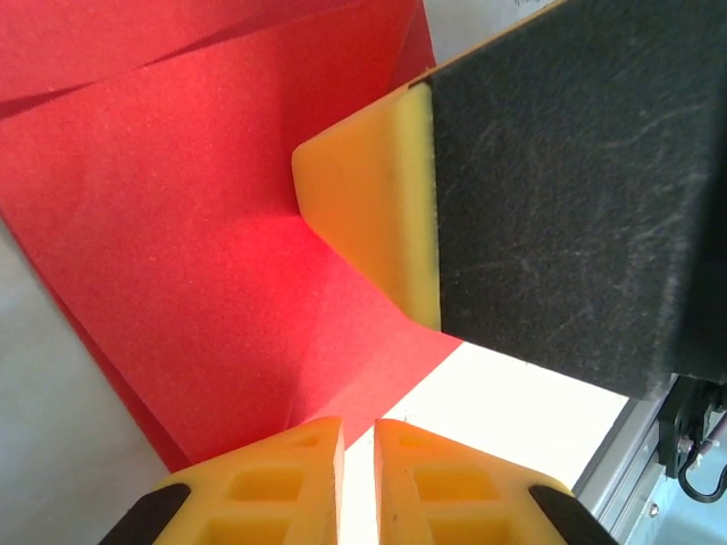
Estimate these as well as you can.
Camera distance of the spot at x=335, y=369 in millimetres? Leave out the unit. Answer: 107
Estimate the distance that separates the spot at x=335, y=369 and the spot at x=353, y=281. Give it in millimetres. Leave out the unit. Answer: 22
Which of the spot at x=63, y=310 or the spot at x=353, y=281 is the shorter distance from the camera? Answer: spot at x=63, y=310
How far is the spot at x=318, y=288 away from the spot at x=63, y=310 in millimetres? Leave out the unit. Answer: 49
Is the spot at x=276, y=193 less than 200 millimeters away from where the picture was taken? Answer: yes
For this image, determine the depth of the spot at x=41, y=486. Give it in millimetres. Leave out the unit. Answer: 71
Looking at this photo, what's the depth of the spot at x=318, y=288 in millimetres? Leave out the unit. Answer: 100
